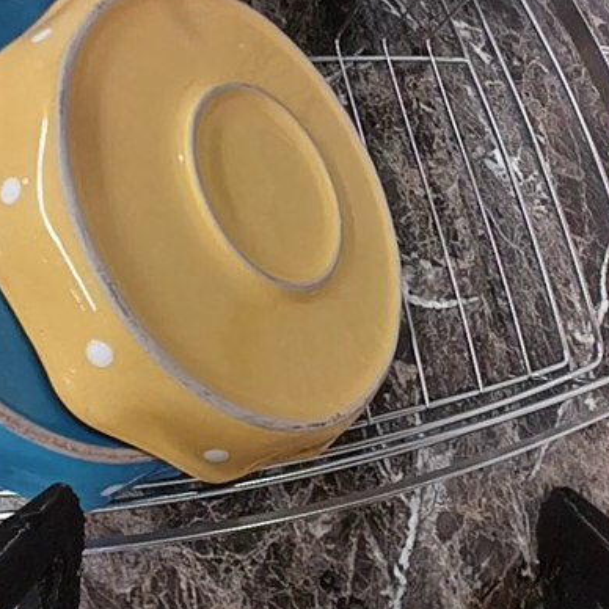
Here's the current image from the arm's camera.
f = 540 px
**If the left half of the photo were blacked out, could you still see the part of the yellow dotted plate at 184,228? Answer in JSON.**
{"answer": "no"}

**Pulling the rack at 553,317 toward the side edge of the photo it's closest to: left or right? Answer in JSON.**
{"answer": "right"}

